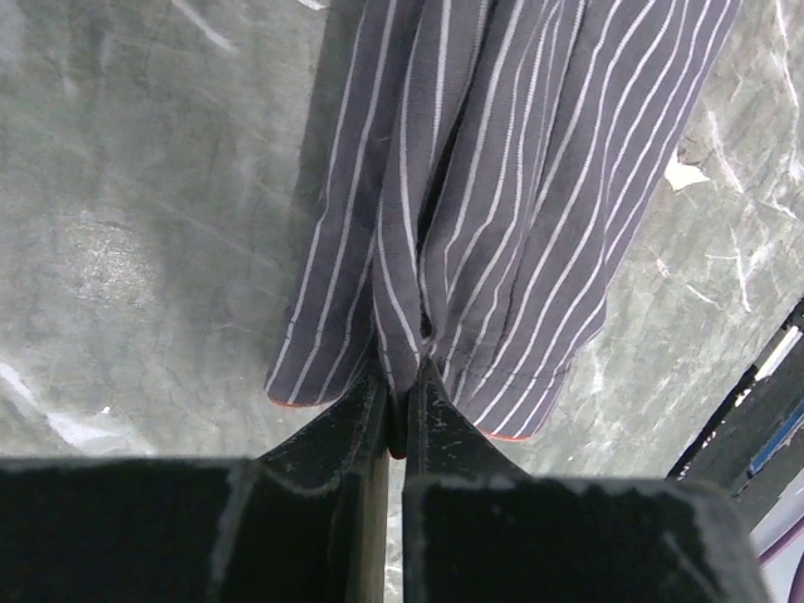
Question: The thin grey pinstriped cloth underwear at 520,99 sits on which side of the fingers, left or right?
Answer: Right, no doubt.

Question: How far should I advance the hand so its fingertips are level with the thin grey pinstriped cloth underwear at 520,99?
Answer: Roughly 1.6 inches.

